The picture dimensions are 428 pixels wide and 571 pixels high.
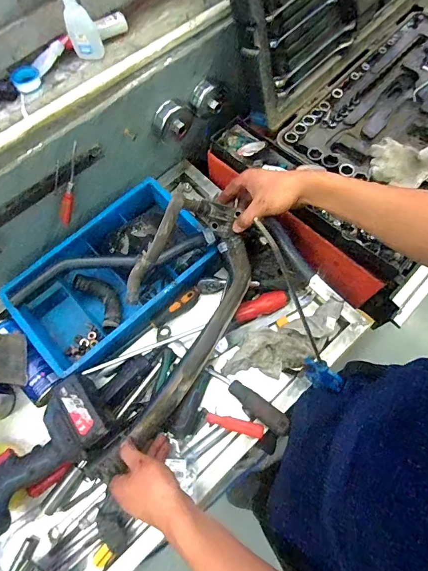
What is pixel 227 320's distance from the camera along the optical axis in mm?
609

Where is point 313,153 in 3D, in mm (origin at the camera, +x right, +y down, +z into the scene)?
(190, -254, 712)

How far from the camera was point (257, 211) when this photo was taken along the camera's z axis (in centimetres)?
54.4

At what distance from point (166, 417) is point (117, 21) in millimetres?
599

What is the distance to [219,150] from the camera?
2.373 feet

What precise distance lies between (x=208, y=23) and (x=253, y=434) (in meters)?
0.659

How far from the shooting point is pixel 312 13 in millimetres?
655

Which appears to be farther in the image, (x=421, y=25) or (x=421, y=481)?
(x=421, y=25)

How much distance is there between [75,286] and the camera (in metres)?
0.681

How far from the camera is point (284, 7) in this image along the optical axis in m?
0.596

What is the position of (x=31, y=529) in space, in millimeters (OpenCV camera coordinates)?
(-302, 402, 600)

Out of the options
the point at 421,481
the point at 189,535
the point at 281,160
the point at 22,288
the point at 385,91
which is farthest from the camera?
the point at 385,91

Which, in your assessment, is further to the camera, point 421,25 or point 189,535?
point 421,25

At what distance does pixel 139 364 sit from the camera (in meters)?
0.653

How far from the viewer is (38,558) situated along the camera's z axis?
0.572 m

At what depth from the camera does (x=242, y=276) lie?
1.977ft

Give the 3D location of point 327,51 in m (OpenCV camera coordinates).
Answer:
(0.224, -0.464, 0.728)

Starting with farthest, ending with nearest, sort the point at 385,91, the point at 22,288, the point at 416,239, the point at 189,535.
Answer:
the point at 385,91 > the point at 22,288 > the point at 416,239 > the point at 189,535

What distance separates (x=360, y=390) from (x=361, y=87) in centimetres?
63.5

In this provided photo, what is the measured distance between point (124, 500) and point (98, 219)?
1.524 feet

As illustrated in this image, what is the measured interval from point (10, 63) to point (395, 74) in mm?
751

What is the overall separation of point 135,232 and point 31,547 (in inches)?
21.19

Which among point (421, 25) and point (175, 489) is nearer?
point (175, 489)
